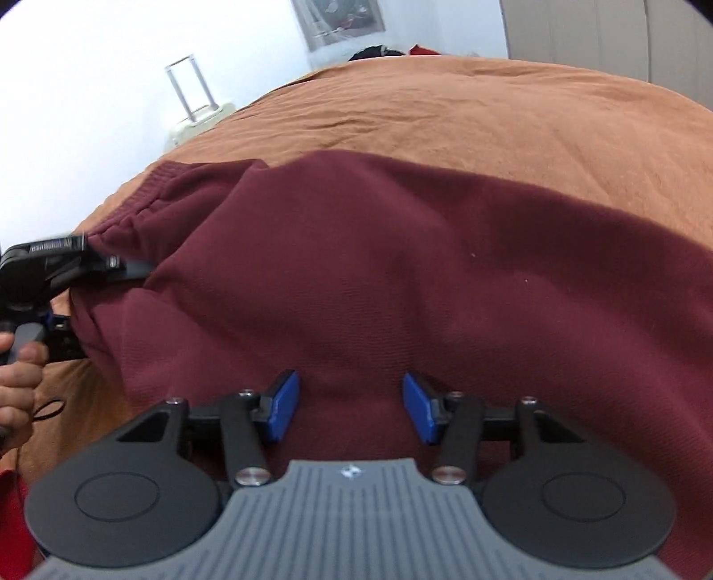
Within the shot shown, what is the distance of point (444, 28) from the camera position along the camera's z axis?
2341 mm

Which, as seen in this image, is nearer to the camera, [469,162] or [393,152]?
[469,162]

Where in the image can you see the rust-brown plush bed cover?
(513,116)

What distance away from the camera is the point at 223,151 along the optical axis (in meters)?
0.456

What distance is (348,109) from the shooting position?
0.427 m

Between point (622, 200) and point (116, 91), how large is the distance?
196.6 cm

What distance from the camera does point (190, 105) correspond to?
4.671 feet

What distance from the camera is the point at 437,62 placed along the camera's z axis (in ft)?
1.719

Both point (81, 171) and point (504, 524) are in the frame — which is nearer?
point (504, 524)

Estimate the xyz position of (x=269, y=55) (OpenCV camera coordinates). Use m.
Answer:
(-0.530, -1.543, 1.640)

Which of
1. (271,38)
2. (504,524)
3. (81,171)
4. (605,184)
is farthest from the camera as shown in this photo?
(271,38)

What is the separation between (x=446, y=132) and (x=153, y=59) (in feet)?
5.979

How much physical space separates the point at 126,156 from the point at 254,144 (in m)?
1.448

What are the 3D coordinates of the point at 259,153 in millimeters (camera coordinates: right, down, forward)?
(-124, -193, 394)

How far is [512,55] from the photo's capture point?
2.123m

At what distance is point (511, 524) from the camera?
4.5 centimetres

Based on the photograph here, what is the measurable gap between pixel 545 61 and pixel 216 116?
2631 millimetres

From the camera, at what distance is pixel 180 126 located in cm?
141.6
